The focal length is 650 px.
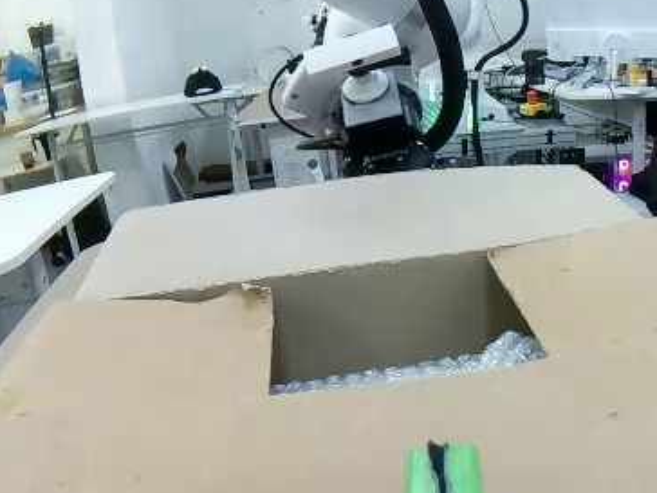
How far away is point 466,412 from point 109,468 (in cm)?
11.4

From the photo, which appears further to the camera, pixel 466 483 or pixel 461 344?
pixel 461 344

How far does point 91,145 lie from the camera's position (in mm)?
3636

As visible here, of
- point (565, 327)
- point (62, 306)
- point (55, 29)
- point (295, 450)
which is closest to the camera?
point (295, 450)

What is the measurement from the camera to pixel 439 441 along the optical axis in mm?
185

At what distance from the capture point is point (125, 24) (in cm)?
380.0

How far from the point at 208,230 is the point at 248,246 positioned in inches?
1.80

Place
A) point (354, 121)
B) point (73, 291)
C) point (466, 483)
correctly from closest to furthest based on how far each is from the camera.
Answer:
point (466, 483), point (354, 121), point (73, 291)

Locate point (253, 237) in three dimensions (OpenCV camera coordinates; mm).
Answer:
(-45, -6, 392)

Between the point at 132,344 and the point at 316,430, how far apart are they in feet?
0.37

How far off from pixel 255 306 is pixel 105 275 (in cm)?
12.0

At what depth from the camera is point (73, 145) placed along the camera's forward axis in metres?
3.68

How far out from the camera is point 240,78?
5.13m

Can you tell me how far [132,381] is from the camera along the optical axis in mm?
242

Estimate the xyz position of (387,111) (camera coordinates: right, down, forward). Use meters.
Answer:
(0.047, -0.112, 0.531)

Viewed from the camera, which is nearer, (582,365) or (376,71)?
(582,365)

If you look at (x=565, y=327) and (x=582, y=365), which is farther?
(x=565, y=327)

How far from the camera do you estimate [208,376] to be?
9.47 inches

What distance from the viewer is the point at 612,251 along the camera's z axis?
0.993 feet

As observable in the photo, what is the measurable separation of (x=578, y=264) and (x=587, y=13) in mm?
2191

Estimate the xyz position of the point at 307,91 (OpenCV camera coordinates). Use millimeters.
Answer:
(-20, -137, 566)

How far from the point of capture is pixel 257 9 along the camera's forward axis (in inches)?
196.33

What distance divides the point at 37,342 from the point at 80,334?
22 mm
